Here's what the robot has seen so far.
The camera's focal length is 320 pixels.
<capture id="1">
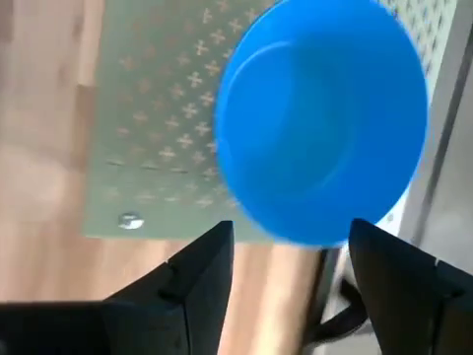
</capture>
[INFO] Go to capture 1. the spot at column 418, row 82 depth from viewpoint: 16.0 cm
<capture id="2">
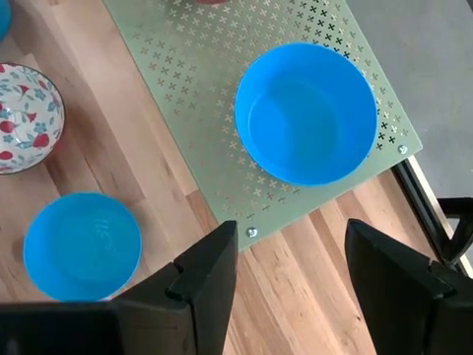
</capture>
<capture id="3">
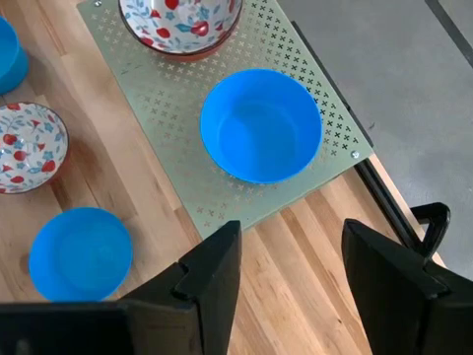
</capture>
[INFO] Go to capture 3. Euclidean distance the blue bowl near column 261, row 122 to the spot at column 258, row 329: 28.4 cm
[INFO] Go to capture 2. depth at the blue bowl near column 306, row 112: 29.8 cm
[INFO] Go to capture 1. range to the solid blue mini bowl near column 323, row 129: 19.4 cm
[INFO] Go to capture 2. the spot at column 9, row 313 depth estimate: 3.7 cm
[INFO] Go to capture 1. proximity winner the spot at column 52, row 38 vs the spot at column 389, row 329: the spot at column 389, row 329
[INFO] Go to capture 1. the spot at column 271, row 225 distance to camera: 14.5 cm
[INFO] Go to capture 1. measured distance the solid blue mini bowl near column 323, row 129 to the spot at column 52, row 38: 22.0 cm
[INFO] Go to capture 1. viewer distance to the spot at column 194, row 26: 15.9 cm
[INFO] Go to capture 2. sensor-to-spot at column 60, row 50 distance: 42.7 cm
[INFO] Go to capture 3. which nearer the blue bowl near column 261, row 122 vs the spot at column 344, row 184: the blue bowl near column 261, row 122
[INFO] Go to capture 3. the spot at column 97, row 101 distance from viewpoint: 50.3 cm
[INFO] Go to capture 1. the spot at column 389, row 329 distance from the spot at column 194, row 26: 15.2 cm
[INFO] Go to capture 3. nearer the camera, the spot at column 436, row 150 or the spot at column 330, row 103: the spot at column 330, row 103
